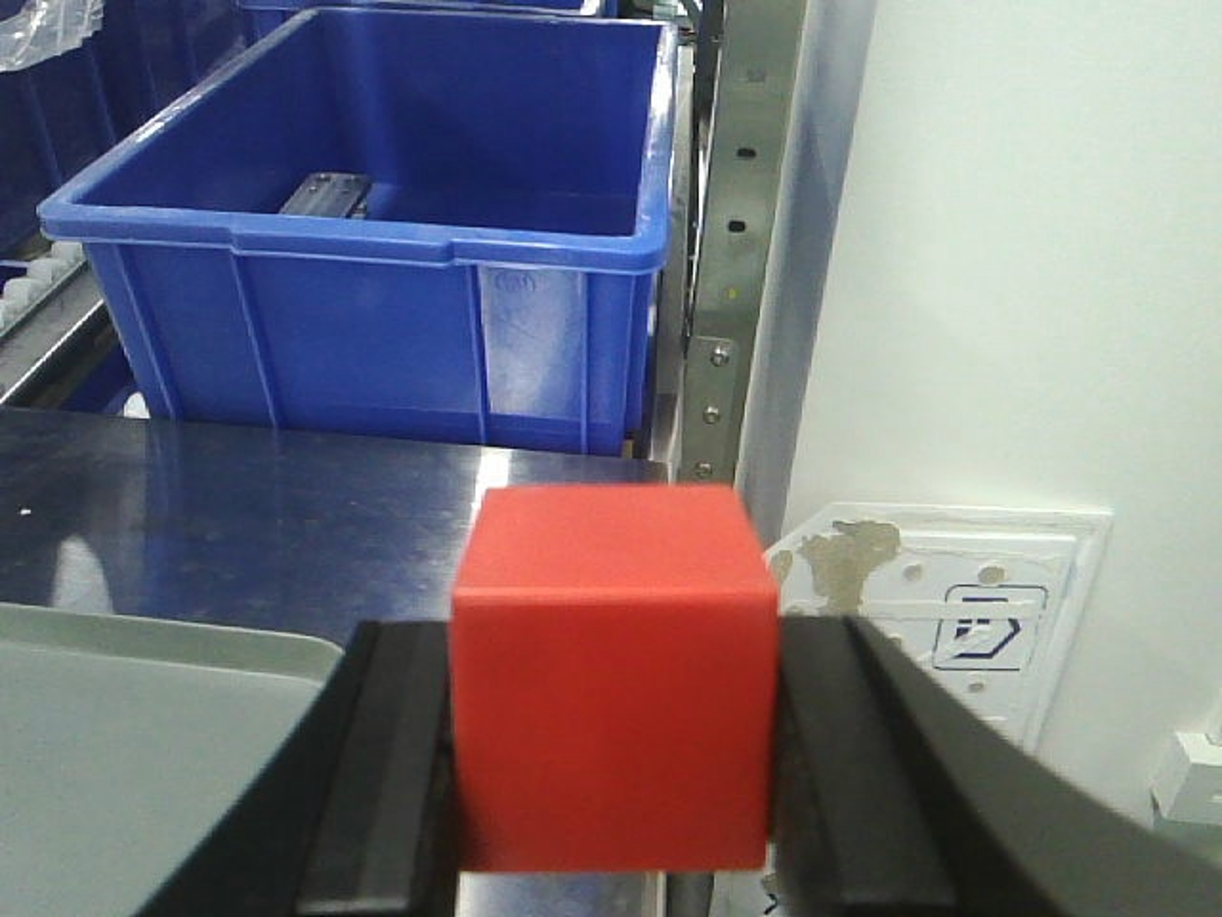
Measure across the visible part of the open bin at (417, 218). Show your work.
Actual size ≈ 34.4 cm
Opposite edges: (57, 190), (668, 239)
Size in the image = √((668 − 57)² + (239 − 190)²) = 613 px
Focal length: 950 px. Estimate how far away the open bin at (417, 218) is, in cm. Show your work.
Depth = focal length × actual size ÷ size in the image = 950 × 34.4 ÷ 613 = 53.3 cm
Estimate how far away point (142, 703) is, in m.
0.389
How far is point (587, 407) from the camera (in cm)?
57.9
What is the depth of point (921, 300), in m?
0.750
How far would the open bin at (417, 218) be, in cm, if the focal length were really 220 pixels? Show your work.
Depth = focal length × actual size ÷ size in the image = 220 × 34.4 ÷ 613 = 12.3 cm
